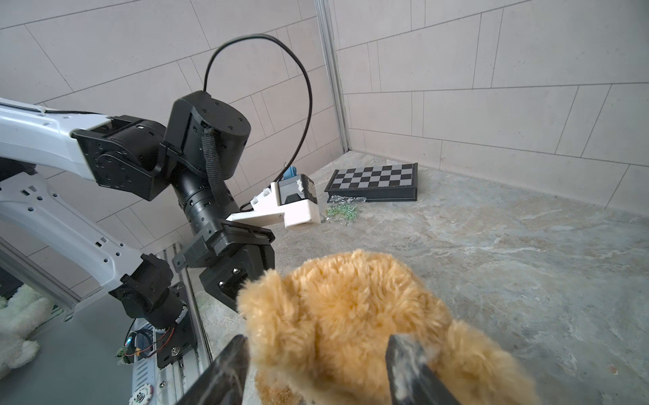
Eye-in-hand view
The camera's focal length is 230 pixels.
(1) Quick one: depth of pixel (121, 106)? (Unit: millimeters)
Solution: 581 millimeters
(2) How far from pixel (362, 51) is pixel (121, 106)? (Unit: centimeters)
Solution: 69.4 centimeters
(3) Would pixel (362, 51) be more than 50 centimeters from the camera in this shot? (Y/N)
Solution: Y
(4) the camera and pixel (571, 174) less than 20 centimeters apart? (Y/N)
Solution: N
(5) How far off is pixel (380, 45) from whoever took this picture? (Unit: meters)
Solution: 0.661 meters
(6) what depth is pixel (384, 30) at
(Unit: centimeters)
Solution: 63.3 centimeters
